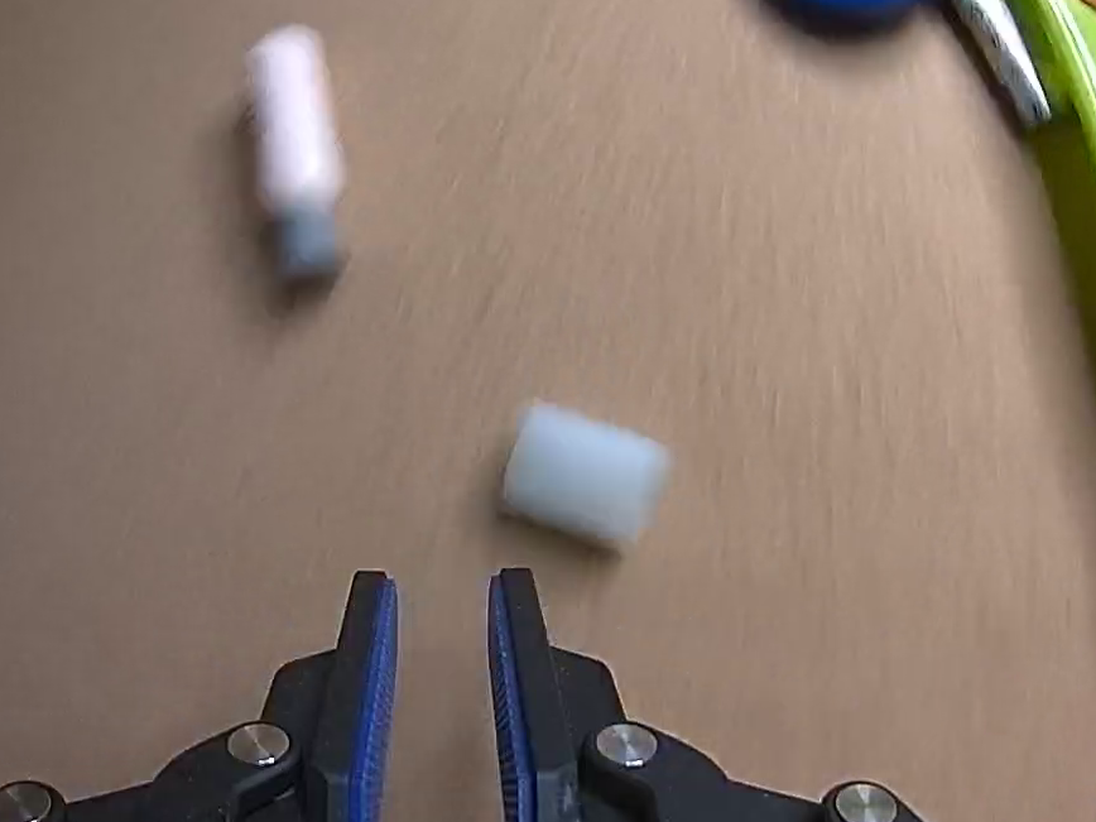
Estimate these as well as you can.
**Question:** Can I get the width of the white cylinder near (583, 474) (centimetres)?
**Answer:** 3.1 centimetres

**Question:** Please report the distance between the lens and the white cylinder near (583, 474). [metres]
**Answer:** 0.149 metres

